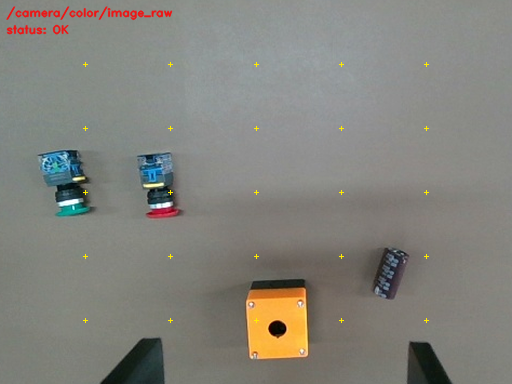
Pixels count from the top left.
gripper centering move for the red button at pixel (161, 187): left by 0.173 metres and up by 0.034 metres
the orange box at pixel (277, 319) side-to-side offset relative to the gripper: left by 0.034 metres
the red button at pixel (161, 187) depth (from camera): 0.503 metres
